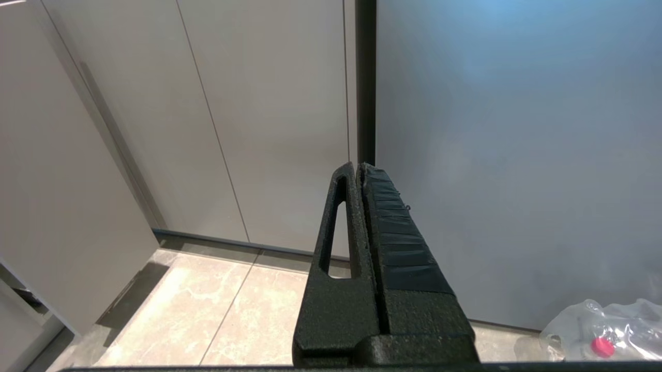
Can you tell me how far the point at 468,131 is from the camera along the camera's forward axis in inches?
21.02

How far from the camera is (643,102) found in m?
0.45

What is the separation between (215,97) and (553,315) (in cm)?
90.0

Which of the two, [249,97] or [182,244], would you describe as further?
[182,244]

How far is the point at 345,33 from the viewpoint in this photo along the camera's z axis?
57.7 centimetres

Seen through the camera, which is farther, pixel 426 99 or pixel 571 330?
pixel 571 330

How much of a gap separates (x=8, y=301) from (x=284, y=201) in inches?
26.11

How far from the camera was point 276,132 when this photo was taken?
73.2cm

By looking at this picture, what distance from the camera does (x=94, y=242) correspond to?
0.80m

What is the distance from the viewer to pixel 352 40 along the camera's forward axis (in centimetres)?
58.0

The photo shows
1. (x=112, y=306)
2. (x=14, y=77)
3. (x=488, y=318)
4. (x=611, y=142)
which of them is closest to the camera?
(x=611, y=142)

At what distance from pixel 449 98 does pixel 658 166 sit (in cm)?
33.1

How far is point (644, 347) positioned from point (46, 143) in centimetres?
119.5

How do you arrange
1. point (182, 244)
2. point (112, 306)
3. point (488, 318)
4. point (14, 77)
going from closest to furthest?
point (14, 77), point (488, 318), point (112, 306), point (182, 244)

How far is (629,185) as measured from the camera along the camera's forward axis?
0.52m

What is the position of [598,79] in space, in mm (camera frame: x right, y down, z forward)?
(366, -150, 446)

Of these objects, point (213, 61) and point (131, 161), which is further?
point (131, 161)

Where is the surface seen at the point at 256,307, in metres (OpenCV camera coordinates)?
(-0.210, 0.333, 0.927)

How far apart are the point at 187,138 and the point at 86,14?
0.31 m

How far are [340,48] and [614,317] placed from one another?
719mm

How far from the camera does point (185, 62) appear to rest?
0.68m

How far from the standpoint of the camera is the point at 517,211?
60.0 centimetres

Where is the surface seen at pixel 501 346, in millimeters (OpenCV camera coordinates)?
(412, 383, 793)
